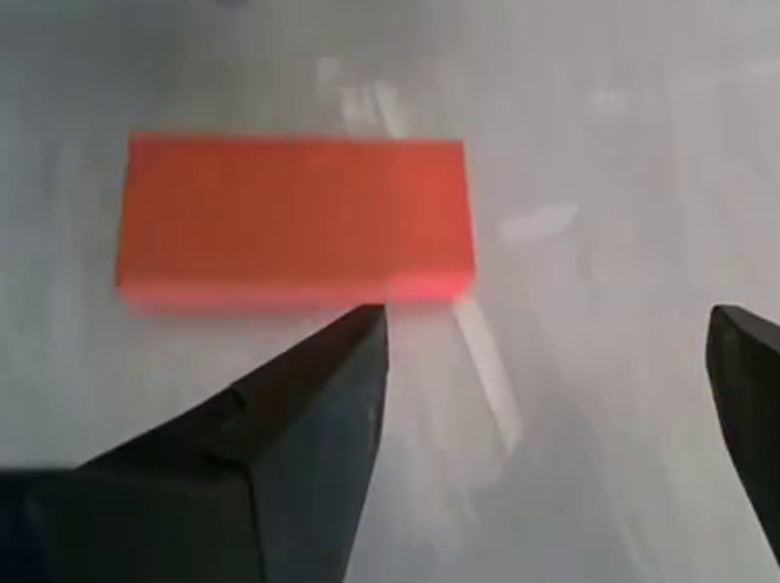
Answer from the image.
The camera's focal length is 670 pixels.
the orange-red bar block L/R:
left
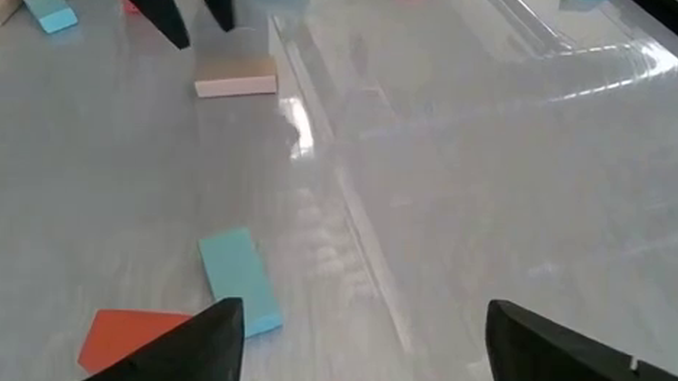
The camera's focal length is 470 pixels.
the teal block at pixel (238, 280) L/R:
left
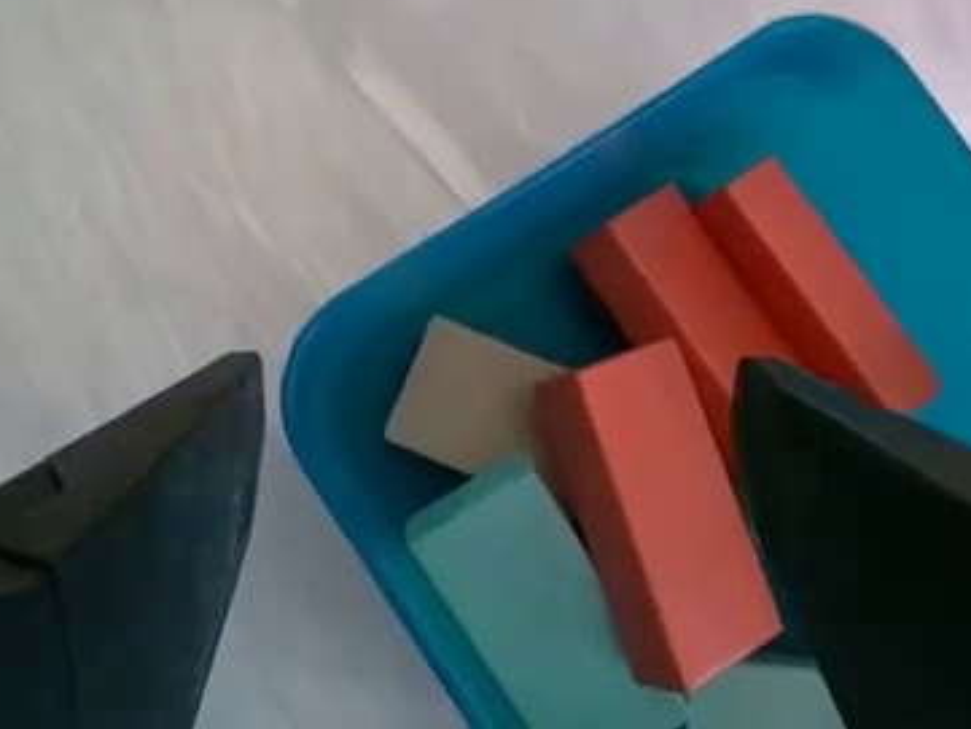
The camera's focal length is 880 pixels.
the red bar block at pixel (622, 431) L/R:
right
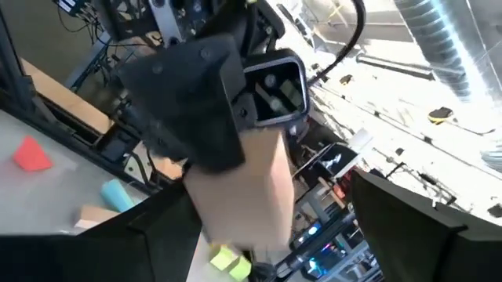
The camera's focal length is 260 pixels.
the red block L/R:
left
